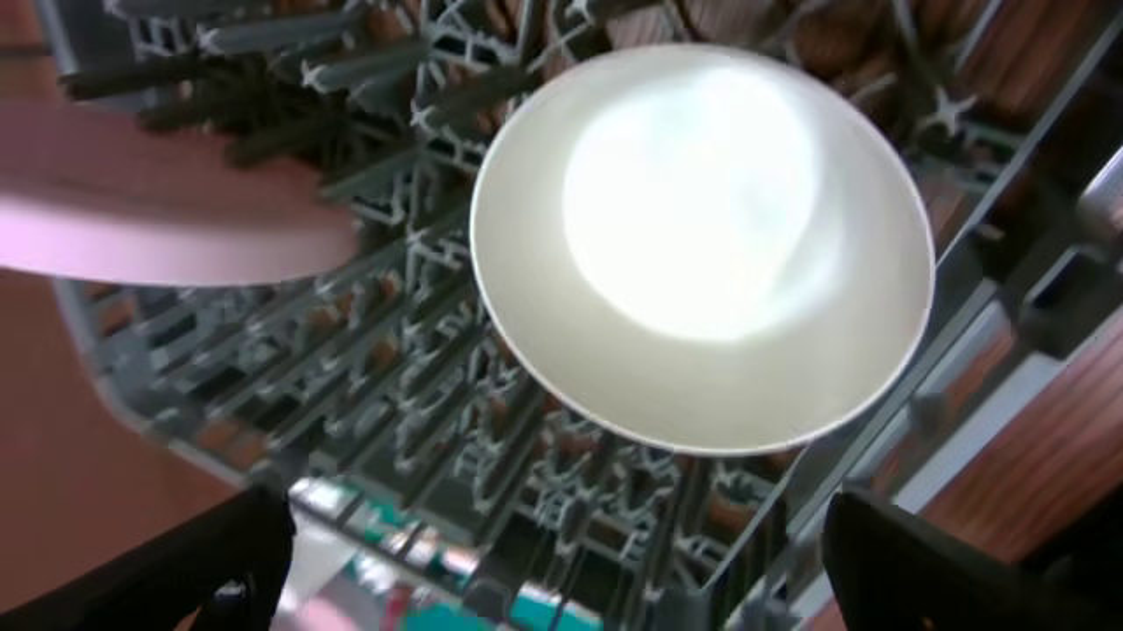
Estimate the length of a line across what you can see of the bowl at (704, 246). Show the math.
Real size: about 11.8 cm
Edge pixels: (492, 144), (911, 354)
Size in pixels = sqrt((911 - 492)^2 + (354 - 144)^2) = 469 px
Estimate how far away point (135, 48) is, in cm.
34.1
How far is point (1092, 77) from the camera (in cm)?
19.1
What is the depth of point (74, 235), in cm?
17.7
